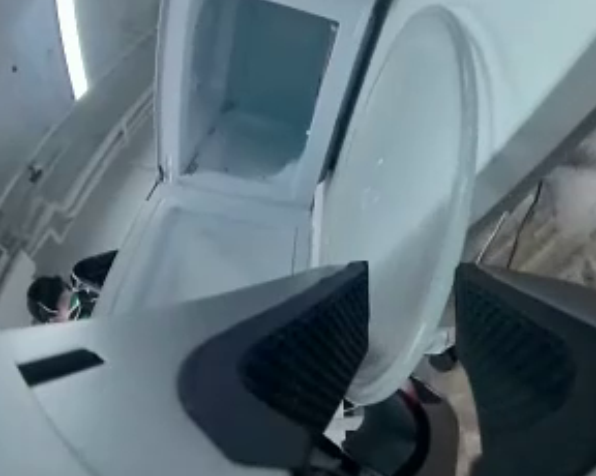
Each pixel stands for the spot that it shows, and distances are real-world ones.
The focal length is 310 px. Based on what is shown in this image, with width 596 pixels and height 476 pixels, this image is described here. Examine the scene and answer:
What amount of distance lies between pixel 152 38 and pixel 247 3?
5.27 metres

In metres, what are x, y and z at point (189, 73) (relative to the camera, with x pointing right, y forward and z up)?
(-0.154, 0.381, 0.199)

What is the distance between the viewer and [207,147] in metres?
0.54

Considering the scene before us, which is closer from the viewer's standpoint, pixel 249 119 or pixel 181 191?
pixel 181 191

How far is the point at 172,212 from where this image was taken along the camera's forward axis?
0.46m

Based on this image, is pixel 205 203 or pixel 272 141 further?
pixel 272 141

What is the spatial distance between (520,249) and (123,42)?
5320 millimetres

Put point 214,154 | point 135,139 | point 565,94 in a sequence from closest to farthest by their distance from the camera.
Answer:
point 565,94
point 214,154
point 135,139

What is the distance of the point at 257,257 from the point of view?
45.3 centimetres

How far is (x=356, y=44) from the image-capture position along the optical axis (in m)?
0.30

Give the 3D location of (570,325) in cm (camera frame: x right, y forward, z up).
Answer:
(6.0, 5.9, -2.7)

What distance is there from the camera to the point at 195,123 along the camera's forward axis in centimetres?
50.3

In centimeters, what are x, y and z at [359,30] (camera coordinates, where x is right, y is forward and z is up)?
(5.6, 29.2, 22.7)

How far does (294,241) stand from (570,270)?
0.79 metres

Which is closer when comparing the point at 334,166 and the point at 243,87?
the point at 334,166

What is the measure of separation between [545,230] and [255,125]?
89.7cm

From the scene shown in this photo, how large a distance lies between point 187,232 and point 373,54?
341mm

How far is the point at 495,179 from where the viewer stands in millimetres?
100

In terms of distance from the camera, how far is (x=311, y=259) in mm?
451

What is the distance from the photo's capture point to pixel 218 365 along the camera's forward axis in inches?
2.78

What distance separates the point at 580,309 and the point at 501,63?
0.288 feet

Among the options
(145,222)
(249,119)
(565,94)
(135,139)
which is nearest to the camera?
(565,94)

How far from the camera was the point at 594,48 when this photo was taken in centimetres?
4.5
